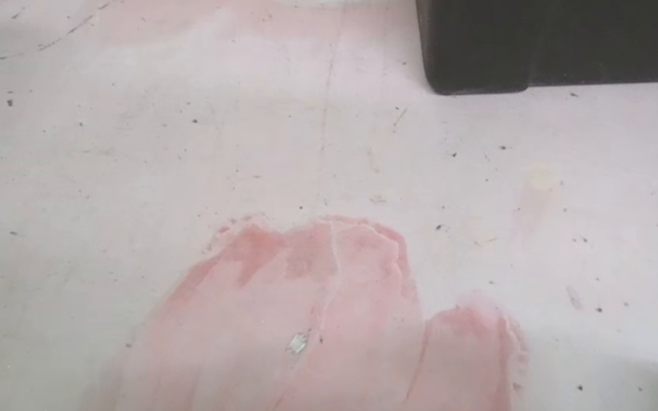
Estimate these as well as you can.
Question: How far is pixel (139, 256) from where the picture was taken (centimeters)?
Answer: About 18.7 centimeters.

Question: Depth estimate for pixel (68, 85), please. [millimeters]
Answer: That's 231 millimeters.

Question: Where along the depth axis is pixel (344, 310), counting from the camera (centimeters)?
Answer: Close to 16.8 centimeters.

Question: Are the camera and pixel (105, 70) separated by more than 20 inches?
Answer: no

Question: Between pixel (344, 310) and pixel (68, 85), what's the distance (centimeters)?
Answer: About 14.2 centimeters apart.

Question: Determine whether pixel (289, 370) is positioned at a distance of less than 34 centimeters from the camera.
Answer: yes

